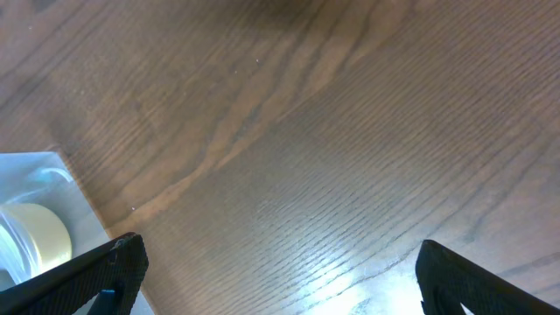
pixel <170, 31> distance from lens (mm):
270
pixel <554, 97> distance from lens (mm):
214
pixel <32, 45> distance from lens (mm):
303
pixel <446, 28> distance from lens (mm):
223
pixel <97, 242> distance from lens (mm):
316
